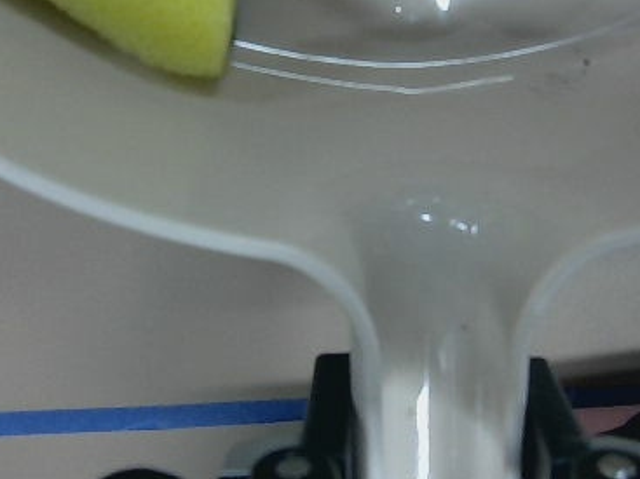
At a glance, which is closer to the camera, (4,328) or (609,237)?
(609,237)

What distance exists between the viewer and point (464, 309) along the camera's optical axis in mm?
141

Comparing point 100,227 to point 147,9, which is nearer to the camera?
point 147,9

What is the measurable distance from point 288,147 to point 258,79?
0.078 feet

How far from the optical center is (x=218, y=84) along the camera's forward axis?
0.175 m

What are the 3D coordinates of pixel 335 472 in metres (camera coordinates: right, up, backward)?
(0.002, -0.032, -0.112)

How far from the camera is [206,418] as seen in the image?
255 millimetres

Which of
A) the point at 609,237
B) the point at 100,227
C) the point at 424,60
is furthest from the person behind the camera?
the point at 100,227

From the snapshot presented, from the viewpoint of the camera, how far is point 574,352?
0.249m

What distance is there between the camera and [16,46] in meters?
0.151

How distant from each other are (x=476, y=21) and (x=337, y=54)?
0.032m

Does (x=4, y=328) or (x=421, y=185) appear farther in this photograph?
(x=4, y=328)

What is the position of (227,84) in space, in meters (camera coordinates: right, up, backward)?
(-0.020, 0.034, -0.176)

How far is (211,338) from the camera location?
0.779ft

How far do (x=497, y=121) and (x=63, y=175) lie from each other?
0.290ft

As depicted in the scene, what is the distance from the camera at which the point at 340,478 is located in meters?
0.119

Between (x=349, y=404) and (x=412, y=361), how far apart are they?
14 mm

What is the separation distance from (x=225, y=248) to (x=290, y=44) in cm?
6.2

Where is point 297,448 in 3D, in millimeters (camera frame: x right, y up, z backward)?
(-3, -29, -116)

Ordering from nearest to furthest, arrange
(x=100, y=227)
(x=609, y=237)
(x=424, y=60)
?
(x=609, y=237) → (x=424, y=60) → (x=100, y=227)

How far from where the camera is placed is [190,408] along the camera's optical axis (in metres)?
0.252

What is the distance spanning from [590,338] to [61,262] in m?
0.154

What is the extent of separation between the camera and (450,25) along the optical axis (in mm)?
180
